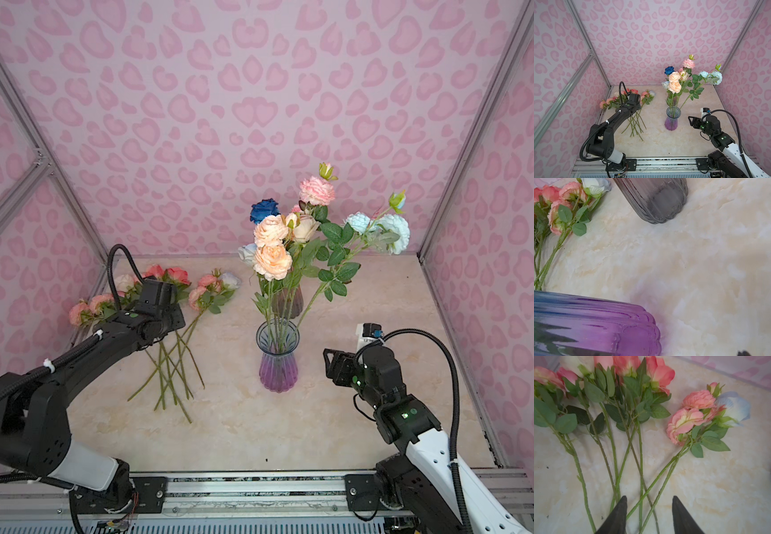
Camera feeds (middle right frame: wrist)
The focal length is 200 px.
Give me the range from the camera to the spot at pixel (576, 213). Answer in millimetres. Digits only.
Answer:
485
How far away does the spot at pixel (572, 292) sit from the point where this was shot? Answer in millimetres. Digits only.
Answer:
419
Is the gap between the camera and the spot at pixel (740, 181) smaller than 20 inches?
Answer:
yes
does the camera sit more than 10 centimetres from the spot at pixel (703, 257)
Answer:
yes
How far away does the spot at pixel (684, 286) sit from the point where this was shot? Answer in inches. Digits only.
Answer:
11.2
